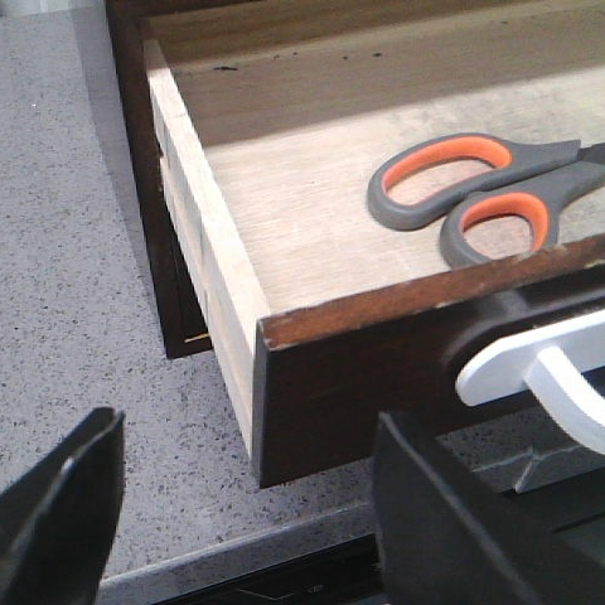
**Question:** Which way, right or left, should a helper shove the scissors at (533, 182), as seen by the camera, so the gap between it and the gripper grows?
**Answer:** right

**Question:** If only the scissors at (533, 182) can be moved, which way, right or left, should it go in the camera image to line up with the gripper?
**Answer:** left

